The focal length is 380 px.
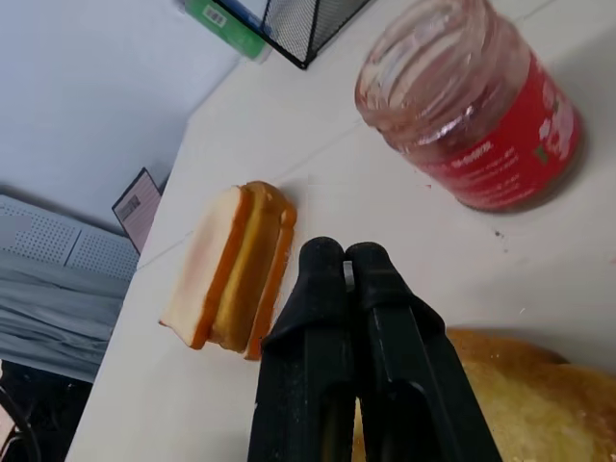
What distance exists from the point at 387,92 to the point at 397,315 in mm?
101

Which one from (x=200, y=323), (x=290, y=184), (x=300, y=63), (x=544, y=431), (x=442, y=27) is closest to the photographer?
(x=544, y=431)

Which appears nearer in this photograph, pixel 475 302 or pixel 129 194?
pixel 475 302

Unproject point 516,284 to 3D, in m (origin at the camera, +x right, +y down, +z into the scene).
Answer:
(0.085, 0.021, 0.151)

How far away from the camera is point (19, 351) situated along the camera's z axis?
1.056 meters

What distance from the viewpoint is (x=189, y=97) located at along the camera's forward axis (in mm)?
798

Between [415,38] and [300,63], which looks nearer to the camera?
[415,38]

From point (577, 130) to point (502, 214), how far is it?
4.2 centimetres

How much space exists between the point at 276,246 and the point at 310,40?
276mm

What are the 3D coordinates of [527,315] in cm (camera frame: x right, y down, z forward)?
(8.4, 3.1, 14.2)

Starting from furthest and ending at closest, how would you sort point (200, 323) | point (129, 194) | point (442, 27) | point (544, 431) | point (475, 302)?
point (129, 194), point (200, 323), point (475, 302), point (442, 27), point (544, 431)

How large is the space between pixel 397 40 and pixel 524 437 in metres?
0.143

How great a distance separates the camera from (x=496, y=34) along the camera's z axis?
4.54 inches

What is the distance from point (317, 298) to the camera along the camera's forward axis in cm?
6.8

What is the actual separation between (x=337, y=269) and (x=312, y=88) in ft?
1.120

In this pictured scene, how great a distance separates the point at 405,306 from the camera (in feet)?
0.227

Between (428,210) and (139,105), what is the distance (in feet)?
2.641

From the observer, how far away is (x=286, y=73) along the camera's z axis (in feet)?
1.513

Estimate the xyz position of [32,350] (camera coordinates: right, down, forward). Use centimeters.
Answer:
(-77.4, 33.7, 107.7)

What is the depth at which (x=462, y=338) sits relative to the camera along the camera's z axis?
0.453 ft

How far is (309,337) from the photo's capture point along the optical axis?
61 millimetres

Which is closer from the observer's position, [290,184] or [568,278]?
[568,278]

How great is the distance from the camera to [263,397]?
0.193 feet
